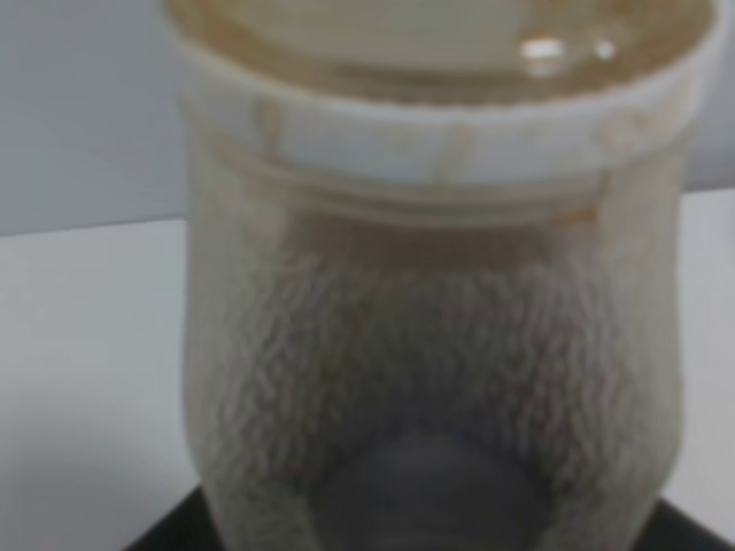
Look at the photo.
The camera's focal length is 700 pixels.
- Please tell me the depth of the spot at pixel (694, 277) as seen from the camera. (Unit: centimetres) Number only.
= 38.5
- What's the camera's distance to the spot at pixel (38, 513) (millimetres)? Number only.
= 279
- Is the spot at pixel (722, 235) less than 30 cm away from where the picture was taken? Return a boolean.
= False
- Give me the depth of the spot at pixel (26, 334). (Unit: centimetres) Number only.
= 36.1
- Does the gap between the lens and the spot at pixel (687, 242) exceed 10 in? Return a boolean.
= True
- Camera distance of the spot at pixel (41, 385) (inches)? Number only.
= 13.1
